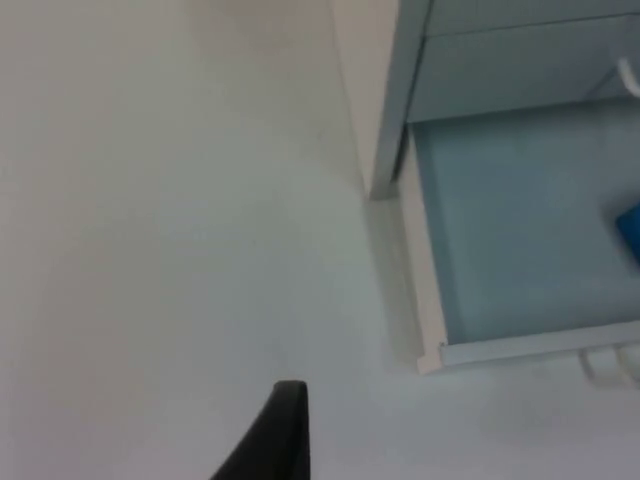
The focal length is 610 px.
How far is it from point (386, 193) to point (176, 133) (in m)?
0.180

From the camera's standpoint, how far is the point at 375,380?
1.383 feet

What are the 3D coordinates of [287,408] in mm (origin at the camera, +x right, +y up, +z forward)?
(-6, -26, 103)

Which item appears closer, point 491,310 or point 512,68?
point 512,68

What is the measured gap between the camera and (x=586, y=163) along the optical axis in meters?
0.466

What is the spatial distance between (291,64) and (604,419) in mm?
369

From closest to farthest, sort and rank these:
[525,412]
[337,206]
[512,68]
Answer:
[512,68] → [525,412] → [337,206]

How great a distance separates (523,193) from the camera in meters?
0.460

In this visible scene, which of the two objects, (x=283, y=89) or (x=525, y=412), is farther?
(x=283, y=89)

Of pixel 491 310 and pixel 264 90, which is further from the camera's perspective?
pixel 264 90

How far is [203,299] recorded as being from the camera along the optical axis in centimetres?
44.5

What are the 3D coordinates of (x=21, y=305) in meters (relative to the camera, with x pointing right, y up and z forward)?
(-0.216, -0.039, 0.442)

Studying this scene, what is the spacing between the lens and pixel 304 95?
0.521m

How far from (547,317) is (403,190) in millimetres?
136

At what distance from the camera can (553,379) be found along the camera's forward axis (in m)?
0.423

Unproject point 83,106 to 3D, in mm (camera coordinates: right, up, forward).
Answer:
(-200, 120, 515)

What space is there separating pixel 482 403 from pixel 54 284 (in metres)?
0.314

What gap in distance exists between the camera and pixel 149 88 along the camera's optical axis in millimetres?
523

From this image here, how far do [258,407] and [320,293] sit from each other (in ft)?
0.300

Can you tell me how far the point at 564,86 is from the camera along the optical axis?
14.92 inches

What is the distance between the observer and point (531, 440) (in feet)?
1.333

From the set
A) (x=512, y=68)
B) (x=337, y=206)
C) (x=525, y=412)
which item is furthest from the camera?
(x=337, y=206)

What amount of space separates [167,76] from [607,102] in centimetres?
35.7
